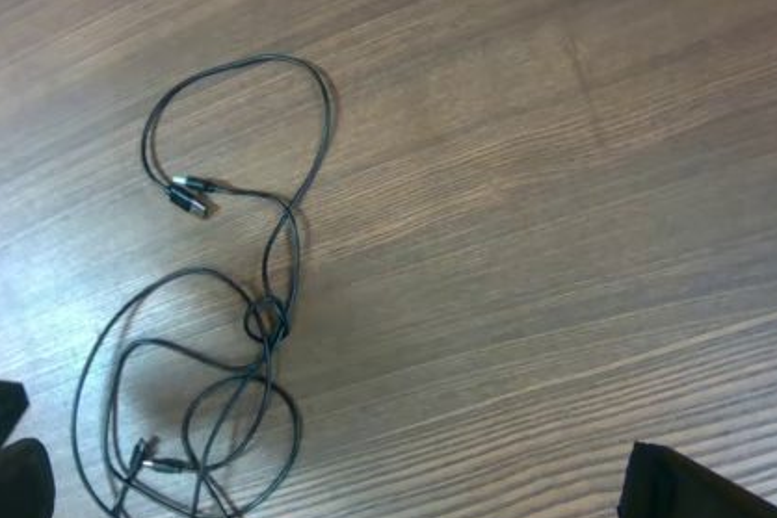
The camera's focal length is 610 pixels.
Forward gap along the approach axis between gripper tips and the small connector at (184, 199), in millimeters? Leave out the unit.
338
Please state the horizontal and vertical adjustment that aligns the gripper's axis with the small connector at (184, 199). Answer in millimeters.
left 118 / down 75
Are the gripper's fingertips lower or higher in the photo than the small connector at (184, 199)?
lower
